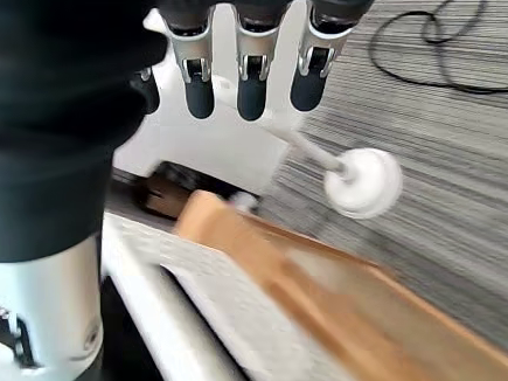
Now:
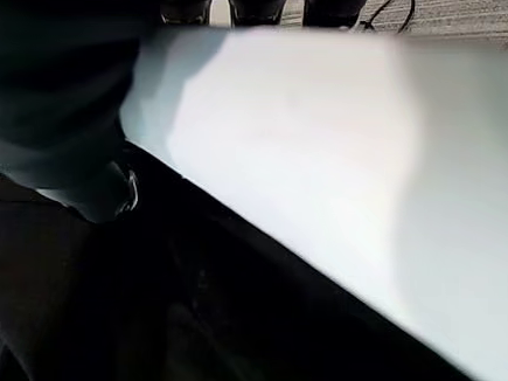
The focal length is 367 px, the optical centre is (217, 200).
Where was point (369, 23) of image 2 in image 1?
[432, 15]
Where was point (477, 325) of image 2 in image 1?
out of view
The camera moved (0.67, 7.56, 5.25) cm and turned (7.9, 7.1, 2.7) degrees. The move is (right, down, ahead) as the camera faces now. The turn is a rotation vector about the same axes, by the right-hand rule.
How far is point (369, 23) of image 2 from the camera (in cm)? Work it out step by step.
Match in image 1: (432, 15)
Lens distortion: small
With the camera's turn undone = (432, 15) rotated by (-7.9, -7.1, -2.7) degrees = (358, 76)
Disparity in y = 76 - 23 = 53 px
Pixels from centre = 76 - 200 = -124 px
Depth = (focal length · move down - pixels from centre · move ahead) / disparity = (367 · 7.56 - (-124) · 5.25) / 53 = (2774.52 - (-651)) / 53 = 3425.52 / 53 = 64.6 cm
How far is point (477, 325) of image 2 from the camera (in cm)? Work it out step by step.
Match in image 1: out of view, so can't triangulate
Depth ≈ 4.0 cm
